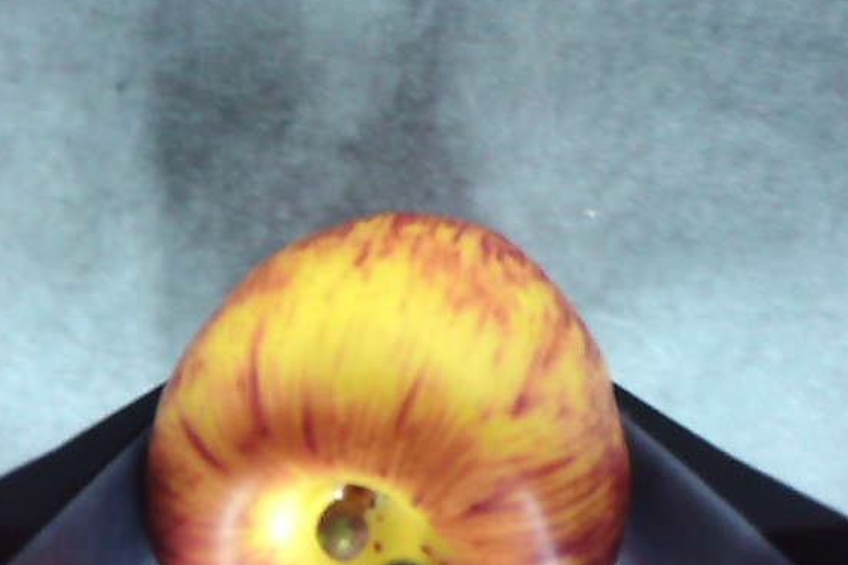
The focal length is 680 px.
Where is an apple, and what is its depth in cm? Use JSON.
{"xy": [392, 398], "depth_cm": 8.0}
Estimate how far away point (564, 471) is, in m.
0.08
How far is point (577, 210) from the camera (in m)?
0.14
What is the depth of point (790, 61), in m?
0.14
